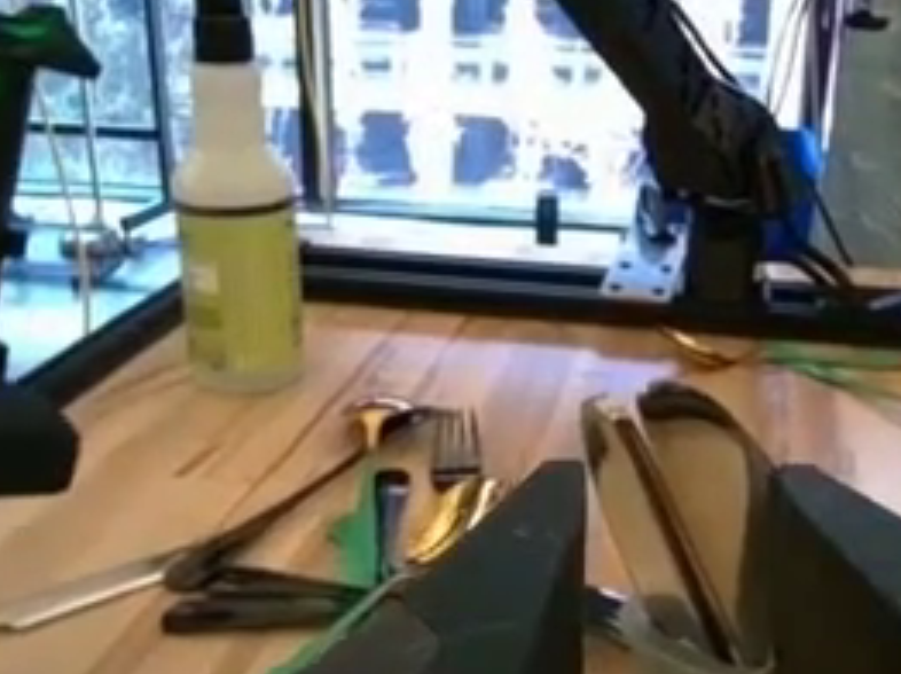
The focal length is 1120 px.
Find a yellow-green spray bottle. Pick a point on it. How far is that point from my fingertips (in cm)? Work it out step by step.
Where the fingertips would meet: pixel (653, 529), depth ≈ 11.0 cm
Yellow-green spray bottle: pixel (239, 221), depth ≈ 63.9 cm
Forward = object depth − fingertip depth = 63.9 − 11.0 = 52.9 cm
Right of the fingertips ≈ -18.9 cm
Down from the fingertips ≈ -8.4 cm
Straight-line distance = √(forward² + right² + down²) = √(52.9² + (-18.9)² + (-8.4)²) = 56.8 cm
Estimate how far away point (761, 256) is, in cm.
78.6
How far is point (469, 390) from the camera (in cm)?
69.4
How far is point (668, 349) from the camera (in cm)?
76.5
